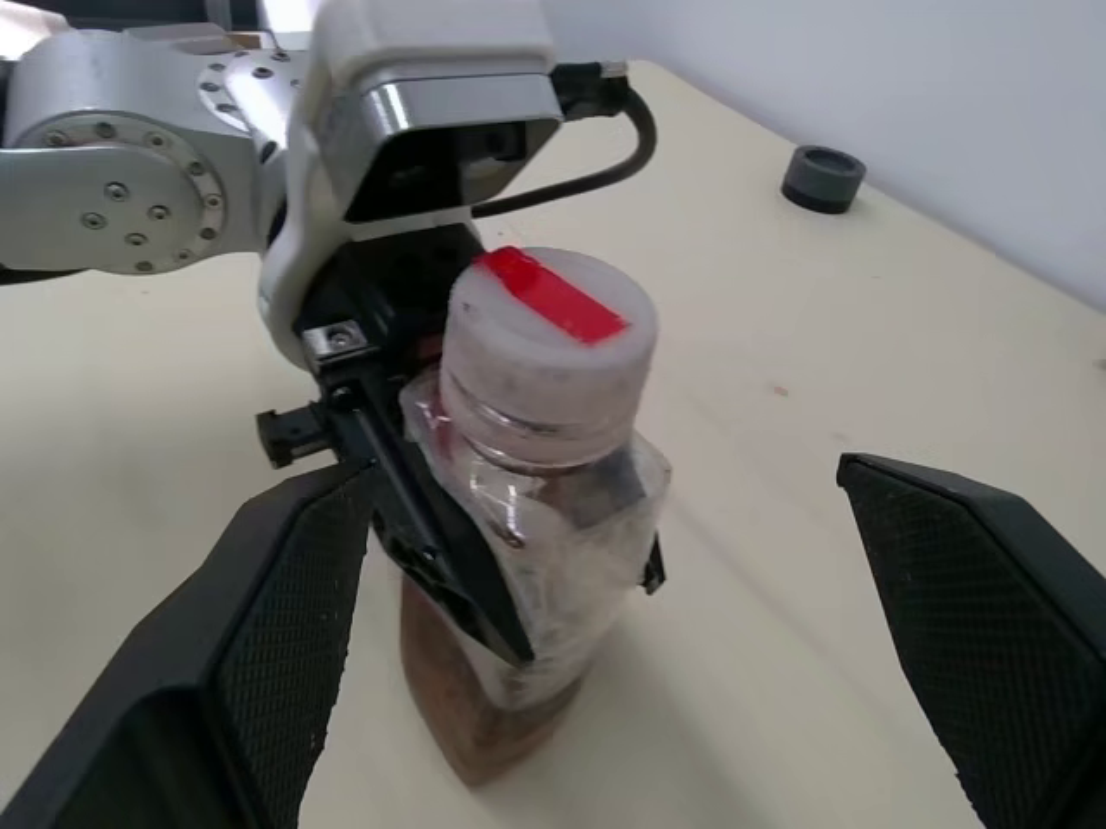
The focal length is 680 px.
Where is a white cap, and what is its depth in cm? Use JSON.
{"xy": [550, 329], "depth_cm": 11.4}
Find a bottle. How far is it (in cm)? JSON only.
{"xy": [521, 423], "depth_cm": 11.5}
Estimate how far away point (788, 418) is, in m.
0.373
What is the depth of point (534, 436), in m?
0.116
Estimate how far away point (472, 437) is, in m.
0.123
